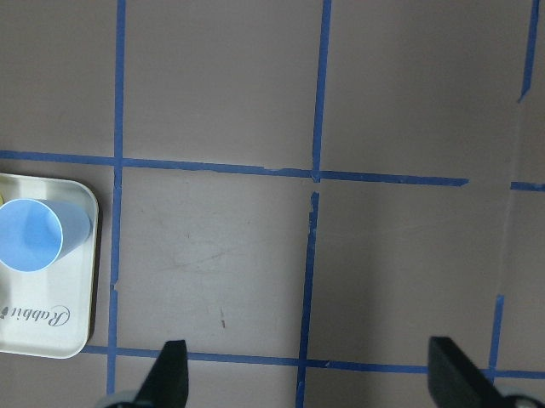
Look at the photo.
* **the light blue cup located at column 33, row 235 left or right of hand:** left
* **fingertip approach distance the light blue cup located at column 33, row 235 (centimeters):** 29.8
